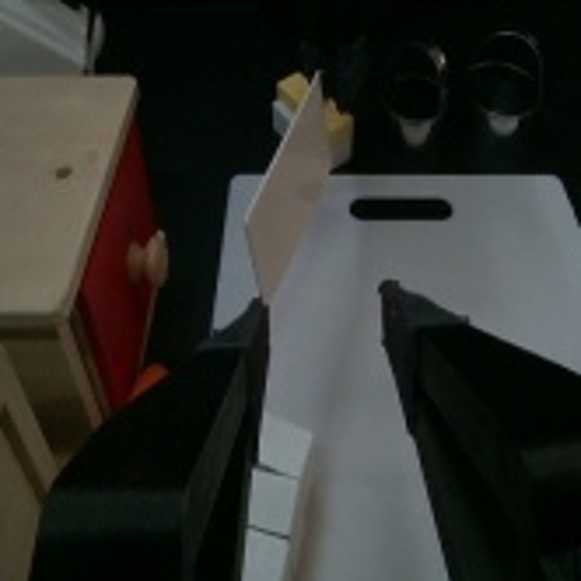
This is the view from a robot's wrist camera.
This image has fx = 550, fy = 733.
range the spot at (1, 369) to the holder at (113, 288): 10 cm
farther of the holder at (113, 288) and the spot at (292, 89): the spot at (292, 89)
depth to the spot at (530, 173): 43 cm
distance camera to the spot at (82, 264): 25 cm
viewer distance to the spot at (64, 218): 26 cm
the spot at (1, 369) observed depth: 20 cm
